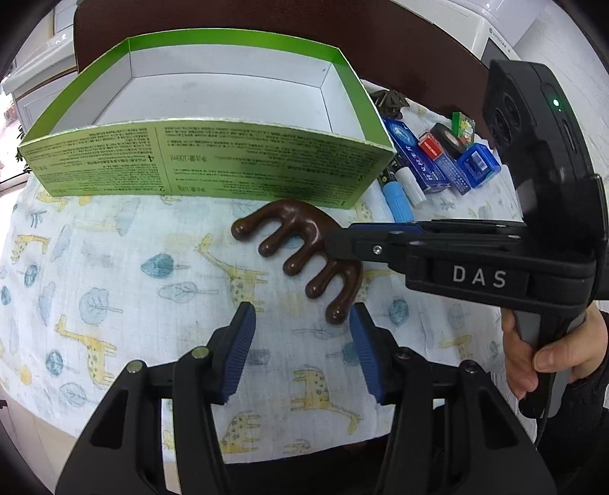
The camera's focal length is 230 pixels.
- How far away does the giraffe-print cloth @ (114, 289) sit from the point where this was shot?
A: 21.5 centimeters B: 10.5 centimeters
- B
- Measure the empty green cardboard box @ (213, 160) to the giraffe-print cloth @ (114, 289), straight line.
A: 19.1 centimeters B: 5.2 centimeters C: 9.9 centimeters D: 36.8 centimeters
- C
- How far off is the brown wooden massage comb @ (308, 245) from whoever took this picture?
A: 27.5 centimeters B: 14.5 centimeters C: 52.3 centimeters D: 99.3 centimeters
- B
- In this picture, how far from the camera is the spot at (423, 190)?
A: 21.1 centimeters B: 9.6 centimeters
- A
- distance from camera to the empty green cardboard box @ (213, 160)?
A: 68.2 centimeters B: 11.8 centimeters C: 21.1 centimeters D: 38.0 centimeters
- B
- Has the spot at (119, 298) got more than 4 centimeters of space between it and the camera?
A: Yes B: No
- A
- Of the two, the spot at (120, 142) and the spot at (142, 209), which is closest to the camera?
A: the spot at (142, 209) B: the spot at (120, 142)
- B
- Which one is more in the foreground, the spot at (144, 357) or the spot at (330, 111)?
A: the spot at (330, 111) B: the spot at (144, 357)
- B
